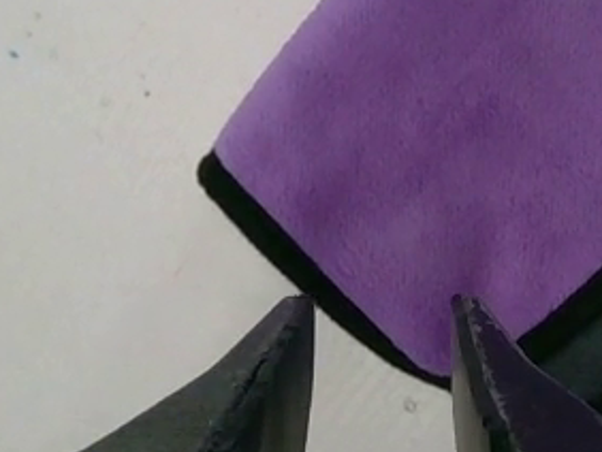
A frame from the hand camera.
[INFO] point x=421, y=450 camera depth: 0.270 m
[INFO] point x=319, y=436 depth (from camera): 0.286 m
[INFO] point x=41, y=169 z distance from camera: 0.332 m
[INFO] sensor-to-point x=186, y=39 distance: 0.299 m
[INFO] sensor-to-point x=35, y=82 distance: 0.331 m
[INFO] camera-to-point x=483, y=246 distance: 0.252 m
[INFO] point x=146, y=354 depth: 0.316 m
